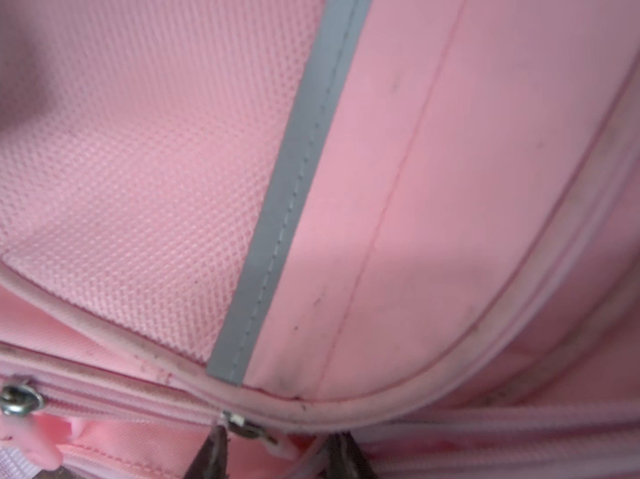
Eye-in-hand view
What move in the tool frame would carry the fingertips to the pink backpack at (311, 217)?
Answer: 0.3 in right, 2.6 in up and 0.2 in forward
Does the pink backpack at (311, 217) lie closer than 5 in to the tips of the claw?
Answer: yes
